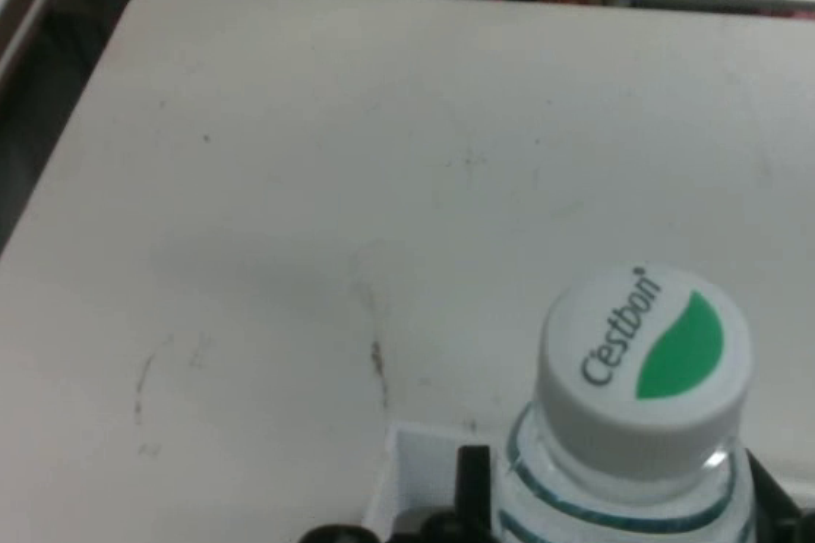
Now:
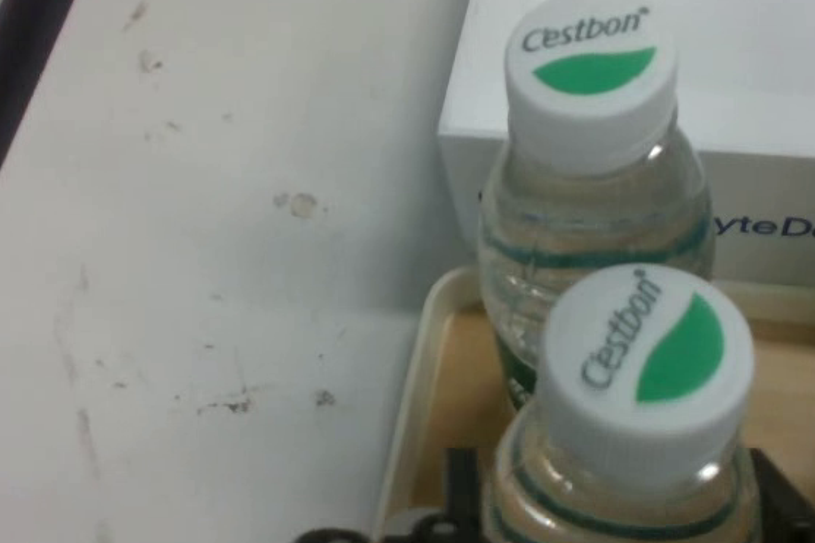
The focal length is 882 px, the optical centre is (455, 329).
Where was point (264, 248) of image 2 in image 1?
out of view
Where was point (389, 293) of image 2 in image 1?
out of view
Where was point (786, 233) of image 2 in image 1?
out of view
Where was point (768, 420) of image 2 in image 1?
out of view
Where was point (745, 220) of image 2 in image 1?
out of view
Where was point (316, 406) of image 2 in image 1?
out of view
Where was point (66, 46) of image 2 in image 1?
out of view
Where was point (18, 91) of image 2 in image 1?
out of view
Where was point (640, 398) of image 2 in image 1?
moved
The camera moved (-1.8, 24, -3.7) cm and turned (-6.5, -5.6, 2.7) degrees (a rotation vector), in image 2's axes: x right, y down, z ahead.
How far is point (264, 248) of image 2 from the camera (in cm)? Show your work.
Match in image 1: out of view, so can't triangulate
Depth ≈ 38.3 cm
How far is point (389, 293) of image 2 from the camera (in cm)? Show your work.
Match in image 1: out of view, so can't triangulate
Depth ≈ 36.4 cm
